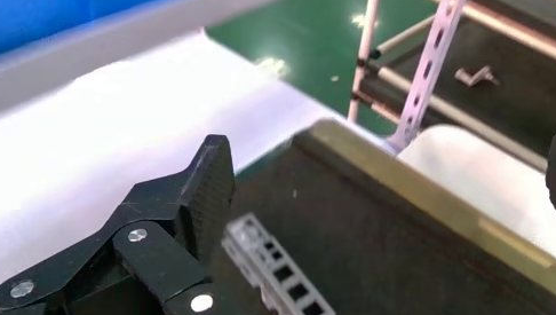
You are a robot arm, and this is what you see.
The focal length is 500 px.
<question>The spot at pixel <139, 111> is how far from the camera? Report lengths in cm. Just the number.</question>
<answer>71.4</answer>
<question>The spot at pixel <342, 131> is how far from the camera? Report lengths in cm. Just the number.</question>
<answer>56.6</answer>
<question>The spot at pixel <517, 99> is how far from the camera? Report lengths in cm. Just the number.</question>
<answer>128.6</answer>
